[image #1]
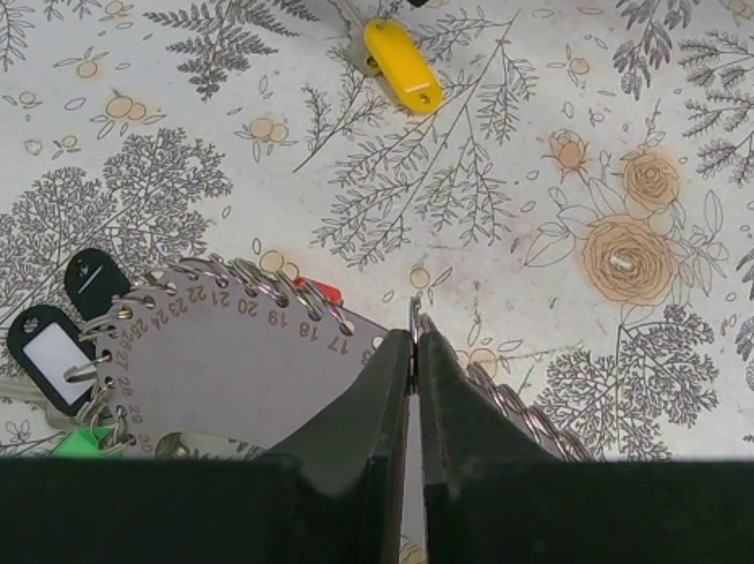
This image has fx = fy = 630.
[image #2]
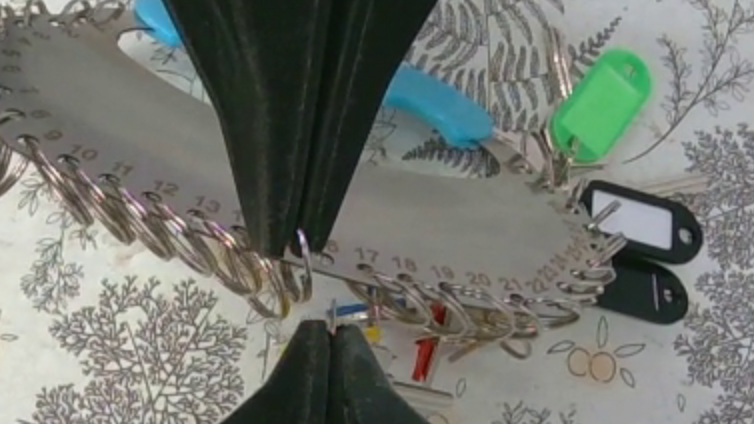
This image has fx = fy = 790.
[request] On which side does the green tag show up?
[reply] Right
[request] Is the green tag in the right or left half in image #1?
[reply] Left
